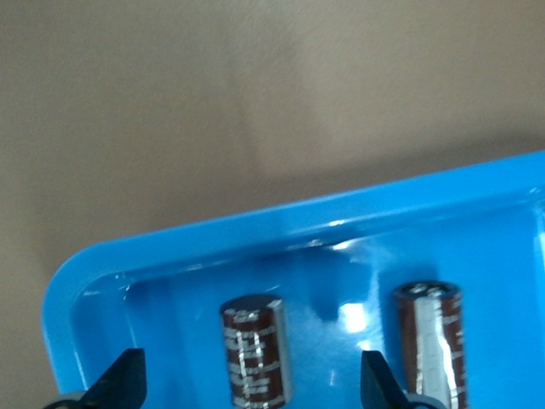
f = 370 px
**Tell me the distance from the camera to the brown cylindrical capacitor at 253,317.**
Roughly 6.1in from the viewpoint.

